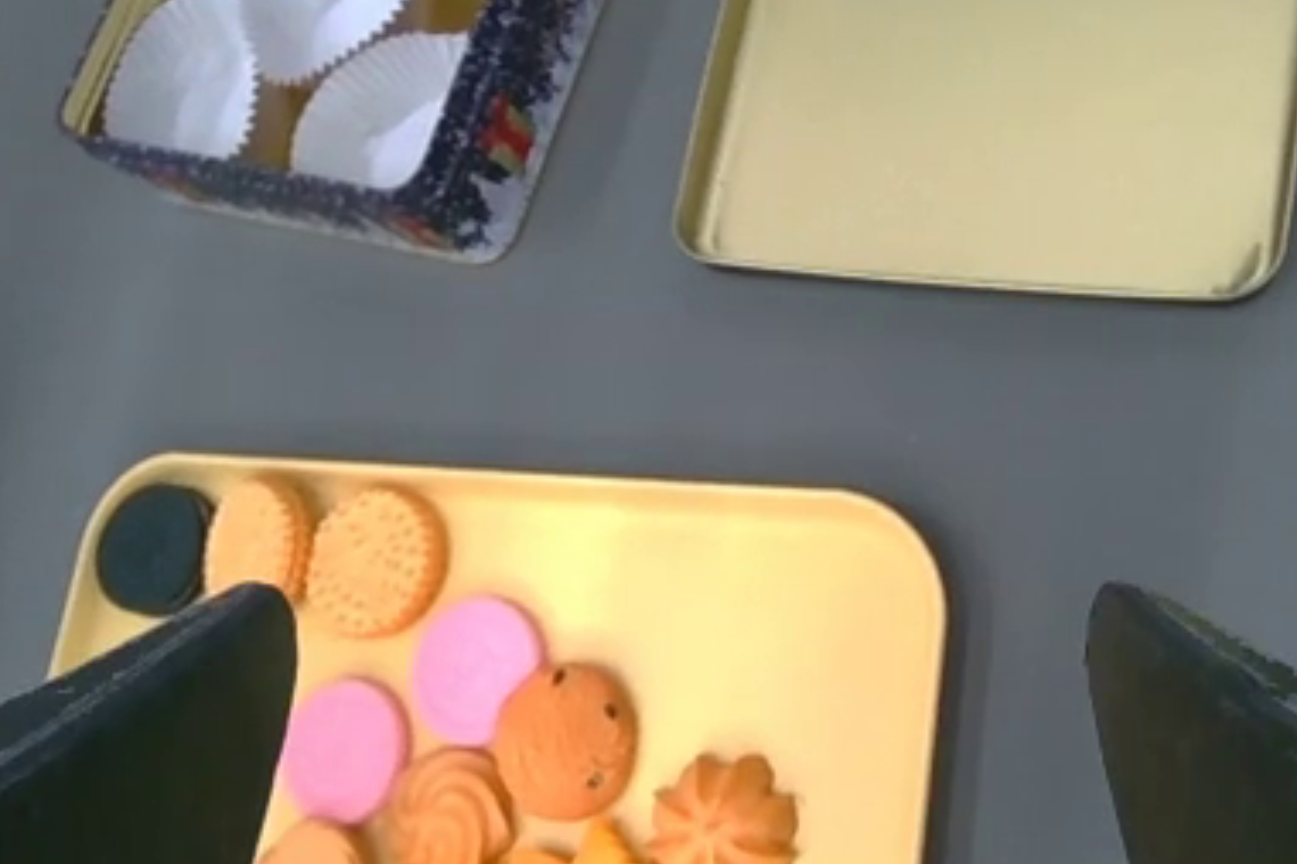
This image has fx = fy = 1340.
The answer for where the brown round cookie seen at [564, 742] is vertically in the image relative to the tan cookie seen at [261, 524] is down.
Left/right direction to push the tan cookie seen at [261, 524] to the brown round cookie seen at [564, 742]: right.
